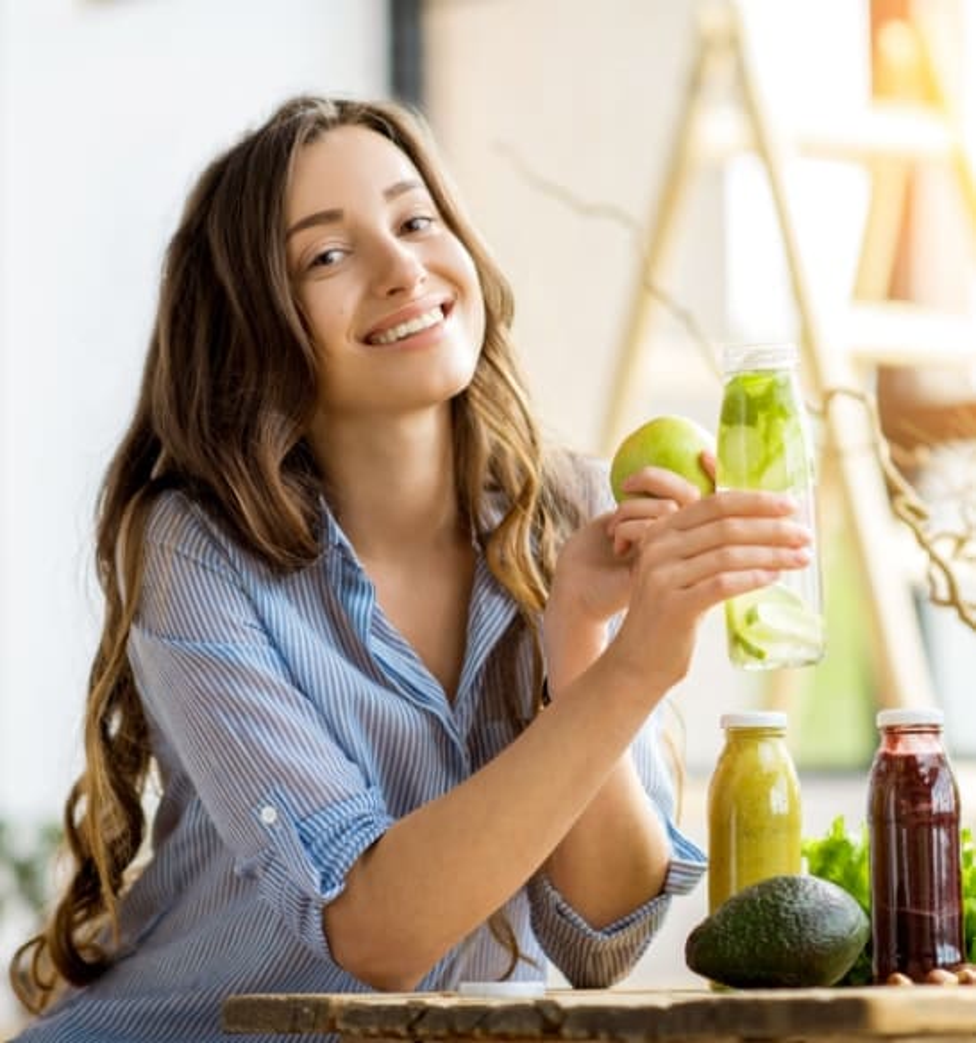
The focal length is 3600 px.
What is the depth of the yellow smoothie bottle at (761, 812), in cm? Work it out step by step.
Opposite edges: (753, 711), (753, 885)
True size ≈ 11.5 cm
Size in pixels = 885 − 711 = 174 px
Depth = focal length × true size / size in pixels = 3600 × 11.5 / 174 = 237.9 cm
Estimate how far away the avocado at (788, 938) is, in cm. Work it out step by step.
Opposite edges: (687, 937), (869, 937)
True size ≈ 10.9 cm
Size in pixels = 869 − 687 = 182 px
Depth = focal length × true size / size in pixels = 3600 × 10.9 / 182 = 215.6 cm
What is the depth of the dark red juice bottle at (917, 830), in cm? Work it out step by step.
Opposite edges: (911, 710), (920, 981)
True size ≈ 17.1 cm
Size in pixels = √((920 − 911)² + (981 − 710)²) = 271 px
Depth = focal length × true size / size in pixels = 3600 × 17.1 / 271 = 227.2 cm
